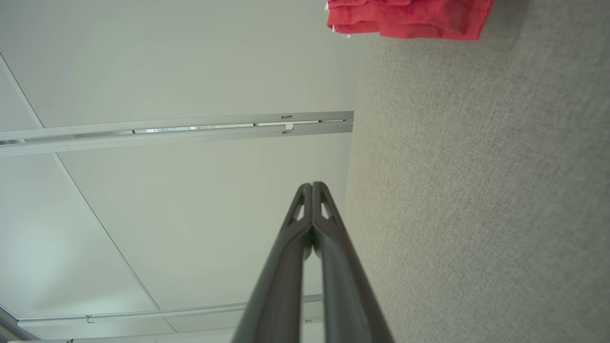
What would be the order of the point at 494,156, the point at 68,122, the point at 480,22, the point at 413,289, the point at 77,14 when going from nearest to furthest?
the point at 480,22, the point at 494,156, the point at 413,289, the point at 77,14, the point at 68,122

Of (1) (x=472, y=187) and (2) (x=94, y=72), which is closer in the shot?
(1) (x=472, y=187)

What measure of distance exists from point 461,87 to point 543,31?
56 millimetres

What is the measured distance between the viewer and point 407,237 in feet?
0.80

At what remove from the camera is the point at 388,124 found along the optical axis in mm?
275

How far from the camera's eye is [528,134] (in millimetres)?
118

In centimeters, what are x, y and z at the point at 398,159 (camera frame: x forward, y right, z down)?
(25.6, 10.2, -1.1)

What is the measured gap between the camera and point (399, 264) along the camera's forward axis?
0.26 metres

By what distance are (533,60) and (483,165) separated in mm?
63

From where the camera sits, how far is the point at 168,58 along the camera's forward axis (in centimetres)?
56.9

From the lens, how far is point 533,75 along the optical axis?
113 mm

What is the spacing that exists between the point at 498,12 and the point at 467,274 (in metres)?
0.17

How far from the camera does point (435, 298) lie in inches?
8.00

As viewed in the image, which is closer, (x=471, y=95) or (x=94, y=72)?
(x=471, y=95)

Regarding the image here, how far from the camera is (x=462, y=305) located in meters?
0.17

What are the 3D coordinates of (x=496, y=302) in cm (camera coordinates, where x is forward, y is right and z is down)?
(14.4, 12.3, 8.5)

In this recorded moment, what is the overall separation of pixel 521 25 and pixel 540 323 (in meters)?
0.16

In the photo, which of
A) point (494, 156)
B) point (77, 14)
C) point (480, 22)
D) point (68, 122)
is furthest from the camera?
point (68, 122)

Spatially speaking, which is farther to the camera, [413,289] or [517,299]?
[413,289]

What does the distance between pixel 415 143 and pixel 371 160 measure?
11.4 cm

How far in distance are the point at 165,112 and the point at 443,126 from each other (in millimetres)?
671

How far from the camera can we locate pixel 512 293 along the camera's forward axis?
0.13 metres

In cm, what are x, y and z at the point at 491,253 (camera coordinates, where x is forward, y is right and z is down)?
(14.6, 11.9, 5.3)
